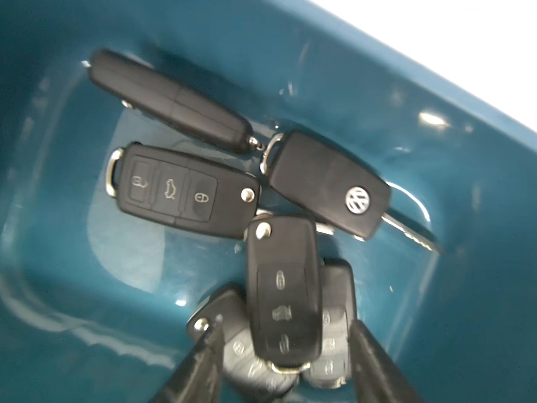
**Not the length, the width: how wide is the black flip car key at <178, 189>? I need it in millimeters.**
31 mm

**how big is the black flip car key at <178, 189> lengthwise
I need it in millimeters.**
71 mm

